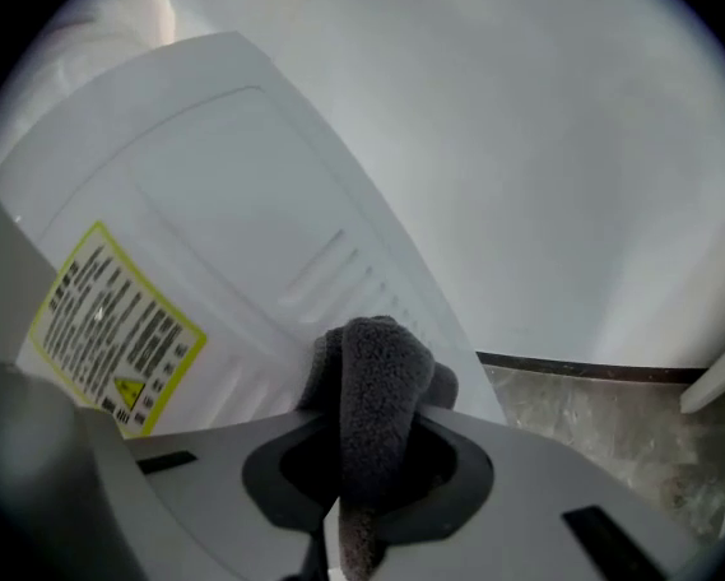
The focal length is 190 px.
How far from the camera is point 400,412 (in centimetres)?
6.7

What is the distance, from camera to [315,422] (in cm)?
7.6

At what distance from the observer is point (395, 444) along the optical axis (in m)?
0.06

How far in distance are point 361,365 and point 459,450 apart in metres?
0.05

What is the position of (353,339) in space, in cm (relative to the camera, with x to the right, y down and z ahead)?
(-0.4, 2.1, 8.0)

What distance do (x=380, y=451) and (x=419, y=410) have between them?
0.03 metres

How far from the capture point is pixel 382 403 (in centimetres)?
6.8

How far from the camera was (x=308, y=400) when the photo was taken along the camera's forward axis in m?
0.09

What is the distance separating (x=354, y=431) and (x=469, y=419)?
0.167ft

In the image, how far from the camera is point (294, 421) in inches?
2.97

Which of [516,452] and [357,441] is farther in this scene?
[357,441]

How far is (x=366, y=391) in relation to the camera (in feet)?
0.23

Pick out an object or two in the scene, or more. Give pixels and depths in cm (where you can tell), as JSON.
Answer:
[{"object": "ribbed vents", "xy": [342, 282]}, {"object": "dark grey cloth", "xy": [377, 396], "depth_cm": 6.8}, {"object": "white wall", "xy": [545, 143]}, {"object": "yellow warning label", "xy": [111, 326]}]

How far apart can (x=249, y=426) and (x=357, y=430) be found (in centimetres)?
4.7

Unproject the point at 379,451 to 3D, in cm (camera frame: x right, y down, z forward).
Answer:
(0.5, 6.4, 6.2)

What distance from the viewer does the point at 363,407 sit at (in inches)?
2.69
